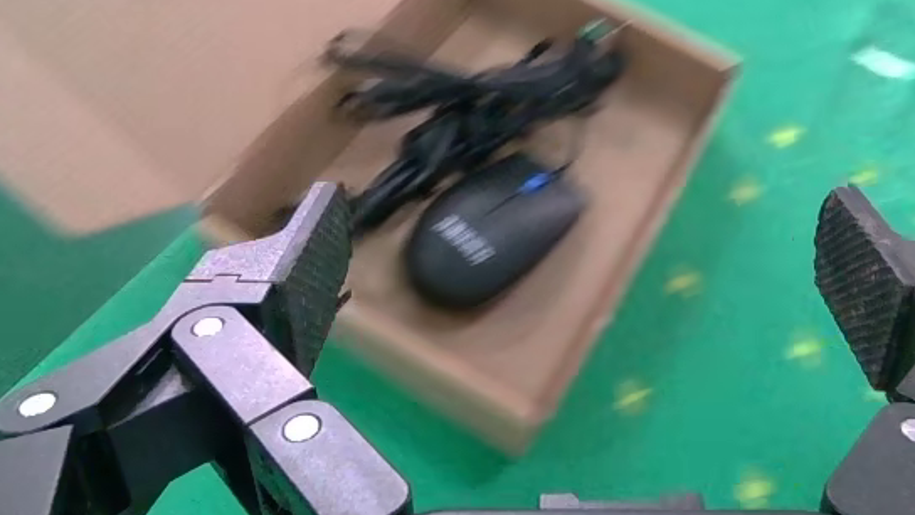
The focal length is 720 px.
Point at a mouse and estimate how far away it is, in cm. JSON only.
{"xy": [495, 222], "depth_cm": 34.6}
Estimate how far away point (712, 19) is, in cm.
45.4
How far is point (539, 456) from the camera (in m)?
0.333
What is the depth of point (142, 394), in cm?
9.8
